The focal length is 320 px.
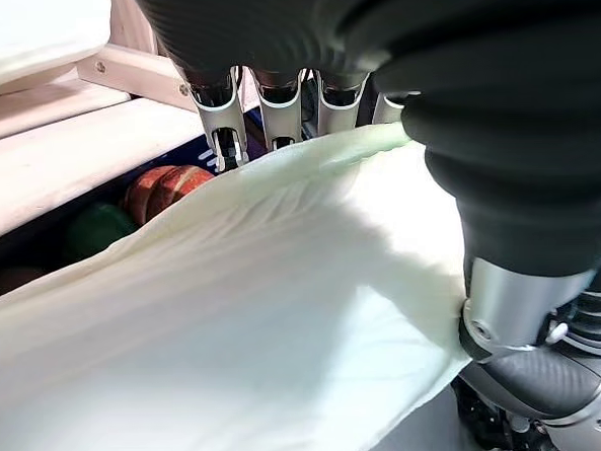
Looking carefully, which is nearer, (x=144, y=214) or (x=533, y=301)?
(x=533, y=301)

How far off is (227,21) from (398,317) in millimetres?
99

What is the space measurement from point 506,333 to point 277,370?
2.63 inches

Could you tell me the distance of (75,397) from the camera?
87 millimetres

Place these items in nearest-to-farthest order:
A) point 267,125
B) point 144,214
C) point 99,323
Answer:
1. point 99,323
2. point 267,125
3. point 144,214

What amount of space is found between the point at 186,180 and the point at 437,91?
407mm

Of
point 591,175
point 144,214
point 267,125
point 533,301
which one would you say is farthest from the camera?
point 144,214

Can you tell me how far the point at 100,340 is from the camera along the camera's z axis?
0.096m

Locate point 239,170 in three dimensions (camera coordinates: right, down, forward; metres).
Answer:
(-0.024, -0.022, 0.130)

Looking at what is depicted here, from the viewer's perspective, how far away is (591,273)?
0.218 ft

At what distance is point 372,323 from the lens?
0.108 m

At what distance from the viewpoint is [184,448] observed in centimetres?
8.2

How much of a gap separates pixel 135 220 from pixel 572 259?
0.438 m

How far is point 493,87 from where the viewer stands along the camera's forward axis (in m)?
0.045

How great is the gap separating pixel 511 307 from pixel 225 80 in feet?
0.359

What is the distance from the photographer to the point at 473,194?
62mm

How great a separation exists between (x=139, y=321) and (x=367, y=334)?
7.4 cm

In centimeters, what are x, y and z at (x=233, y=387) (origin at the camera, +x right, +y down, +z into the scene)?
(-2.0, 4.8, 9.2)

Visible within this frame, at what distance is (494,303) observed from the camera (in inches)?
3.24

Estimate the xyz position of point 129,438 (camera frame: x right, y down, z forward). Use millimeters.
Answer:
(-45, 56, 82)

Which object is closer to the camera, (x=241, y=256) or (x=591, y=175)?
(x=591, y=175)

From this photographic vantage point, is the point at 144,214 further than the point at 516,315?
Yes

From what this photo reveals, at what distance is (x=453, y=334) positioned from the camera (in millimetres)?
108
